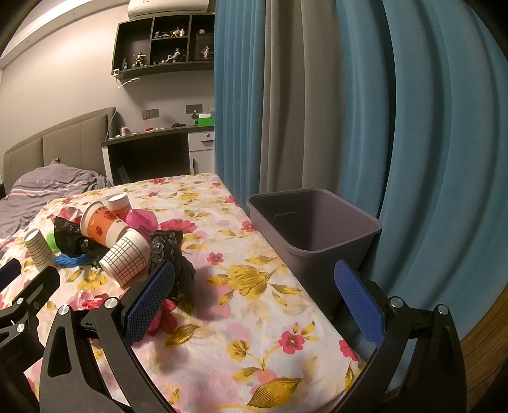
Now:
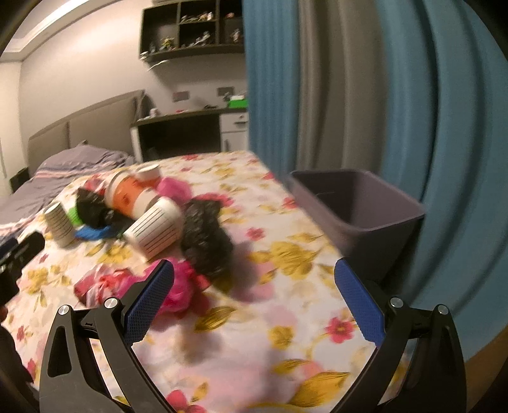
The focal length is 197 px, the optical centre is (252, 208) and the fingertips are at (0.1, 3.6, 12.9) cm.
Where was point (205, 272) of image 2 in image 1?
[171, 296]
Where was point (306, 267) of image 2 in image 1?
[260, 288]
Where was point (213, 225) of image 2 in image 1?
[175, 255]
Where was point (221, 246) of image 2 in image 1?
[183, 273]
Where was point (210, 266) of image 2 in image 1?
[175, 290]
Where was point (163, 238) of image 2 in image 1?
[134, 265]
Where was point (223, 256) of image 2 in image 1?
[186, 282]
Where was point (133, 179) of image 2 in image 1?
[105, 211]
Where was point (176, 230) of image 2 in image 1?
[144, 259]
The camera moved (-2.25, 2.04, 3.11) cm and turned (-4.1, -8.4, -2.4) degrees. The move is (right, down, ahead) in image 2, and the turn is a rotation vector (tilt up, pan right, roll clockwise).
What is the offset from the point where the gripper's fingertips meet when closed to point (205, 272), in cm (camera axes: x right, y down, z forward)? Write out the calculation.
In image 1: (171, 296)
Lens distortion: too large to triangulate
Depth by eye ≈ 19.3 cm
Right of the camera ≈ -4.9 cm
Down from the camera ≈ 6.7 cm
Offset = (right, down, depth) − fingertips = (-4.9, 6.7, 19.3) − (0.1, 3.6, 12.9) = (-5.0, 3.1, 6.4) cm
Would closing now pinch that exact spot? no
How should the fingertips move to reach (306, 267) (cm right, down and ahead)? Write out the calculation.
In image 1: (260, 288)
Lens distortion: too large to triangulate
Depth by eye ≈ 23.7 cm
Right of the camera ≈ 6.9 cm
Down from the camera ≈ 7.6 cm
Offset = (right, down, depth) − fingertips = (6.9, 7.6, 23.7) − (0.1, 3.6, 12.9) = (6.8, 4.0, 10.8) cm
Would closing now pinch that exact spot? no
